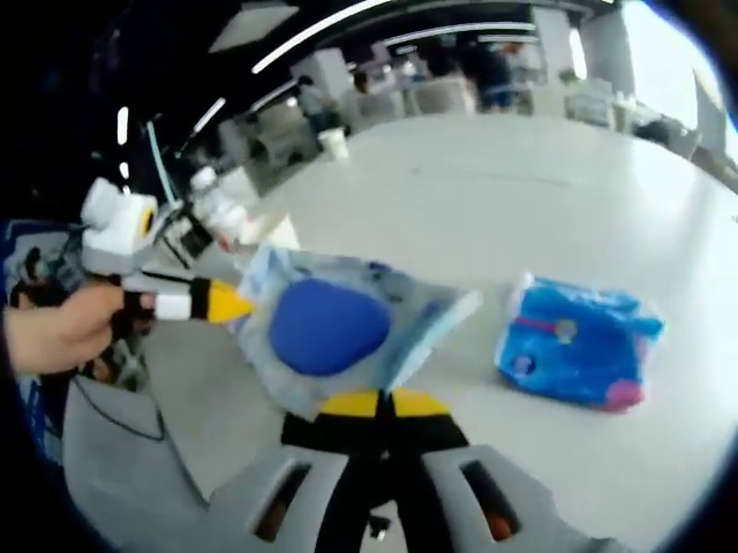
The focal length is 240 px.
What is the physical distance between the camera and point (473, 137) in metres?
0.514

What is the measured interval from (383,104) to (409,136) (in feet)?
7.105

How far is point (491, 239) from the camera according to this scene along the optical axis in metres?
0.251

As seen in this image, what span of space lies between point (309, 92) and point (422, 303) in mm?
3553

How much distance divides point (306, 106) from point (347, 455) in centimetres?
365.9

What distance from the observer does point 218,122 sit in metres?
3.001

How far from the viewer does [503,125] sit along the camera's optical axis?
566 mm

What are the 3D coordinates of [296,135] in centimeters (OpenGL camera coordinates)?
(-128.6, 226.9, -314.5)

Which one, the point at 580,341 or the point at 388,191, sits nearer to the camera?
the point at 580,341

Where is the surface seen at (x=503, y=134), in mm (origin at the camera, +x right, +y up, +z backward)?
(321, 386, -496)

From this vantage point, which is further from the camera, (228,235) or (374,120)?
(374,120)

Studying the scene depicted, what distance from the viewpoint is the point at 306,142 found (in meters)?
3.179

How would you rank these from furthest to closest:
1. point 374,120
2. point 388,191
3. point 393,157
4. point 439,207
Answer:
point 374,120 > point 393,157 > point 388,191 > point 439,207

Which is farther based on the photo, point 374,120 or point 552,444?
point 374,120

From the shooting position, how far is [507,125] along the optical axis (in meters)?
0.559

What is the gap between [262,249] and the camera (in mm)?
224

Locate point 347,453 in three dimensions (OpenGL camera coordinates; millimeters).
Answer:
(-10, -54, -63)

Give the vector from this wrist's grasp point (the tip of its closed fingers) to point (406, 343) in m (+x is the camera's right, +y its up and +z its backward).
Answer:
(0.004, 0.019, -0.012)

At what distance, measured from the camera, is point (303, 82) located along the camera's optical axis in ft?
7.739

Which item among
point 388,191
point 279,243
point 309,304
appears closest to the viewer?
point 309,304

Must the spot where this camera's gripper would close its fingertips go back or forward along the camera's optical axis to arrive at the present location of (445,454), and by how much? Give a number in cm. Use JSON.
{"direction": "back", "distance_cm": 6.9}

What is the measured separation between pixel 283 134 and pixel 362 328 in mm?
4164

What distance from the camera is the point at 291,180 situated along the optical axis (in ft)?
2.177

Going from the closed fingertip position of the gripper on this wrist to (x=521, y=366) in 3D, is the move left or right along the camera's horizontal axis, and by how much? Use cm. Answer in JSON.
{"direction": "right", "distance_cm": 8.7}

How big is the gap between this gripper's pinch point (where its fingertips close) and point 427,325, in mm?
36

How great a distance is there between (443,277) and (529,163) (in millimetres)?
329

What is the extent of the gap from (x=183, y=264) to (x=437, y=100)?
2.186 metres
